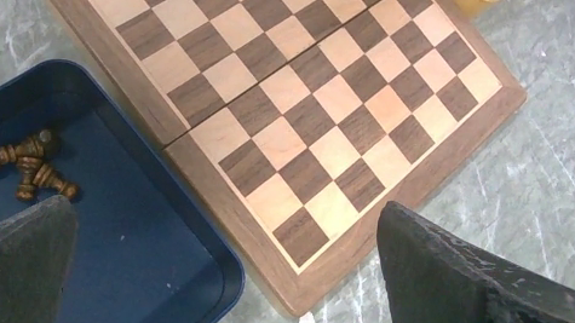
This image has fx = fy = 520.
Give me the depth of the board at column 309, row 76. Estimated at 15.6 inches.
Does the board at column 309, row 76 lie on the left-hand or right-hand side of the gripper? Should be right.
